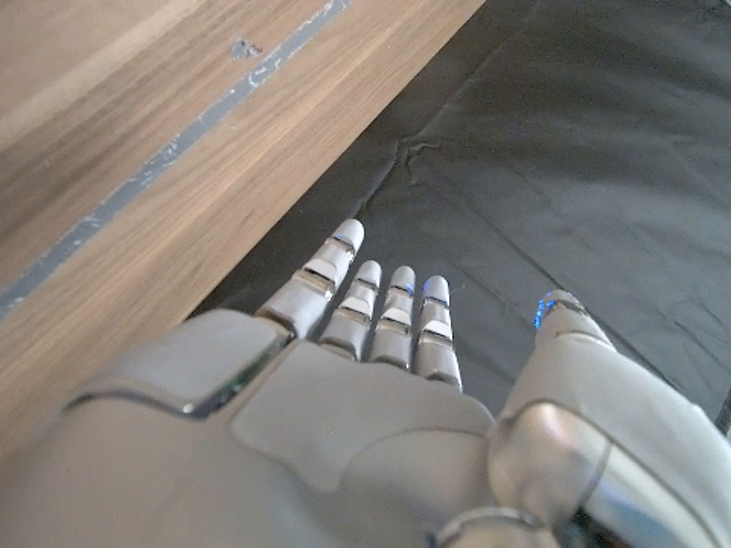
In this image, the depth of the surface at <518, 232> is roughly 22.0 inches.
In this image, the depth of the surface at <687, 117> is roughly 25.3 inches.
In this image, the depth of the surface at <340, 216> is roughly 21.3 inches.
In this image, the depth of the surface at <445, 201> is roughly 21.9 inches.
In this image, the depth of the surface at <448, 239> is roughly 21.5 inches.
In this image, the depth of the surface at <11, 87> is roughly 6.6 inches.
